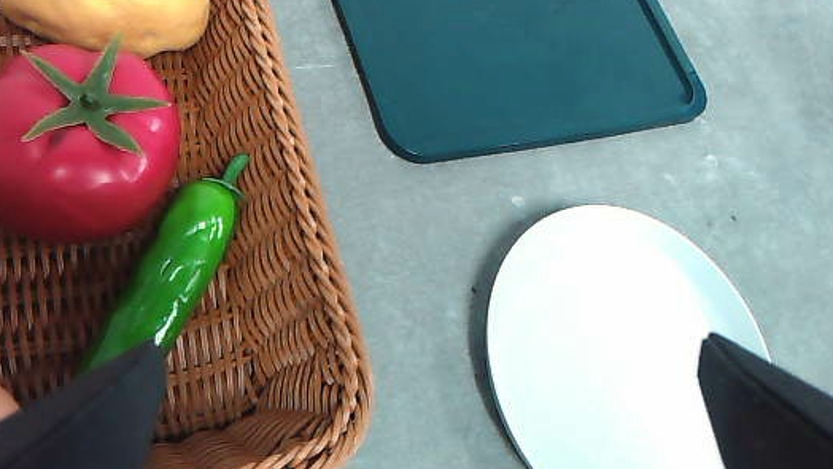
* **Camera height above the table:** 13.4 inches
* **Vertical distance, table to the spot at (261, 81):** 2.3 inches
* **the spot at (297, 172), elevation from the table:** 2.5 inches
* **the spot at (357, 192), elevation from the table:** 0.0 inches
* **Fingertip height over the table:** 8.9 inches
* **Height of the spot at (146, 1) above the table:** 2.4 inches
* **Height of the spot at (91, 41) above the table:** 1.6 inches
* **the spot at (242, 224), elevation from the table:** 1.1 inches
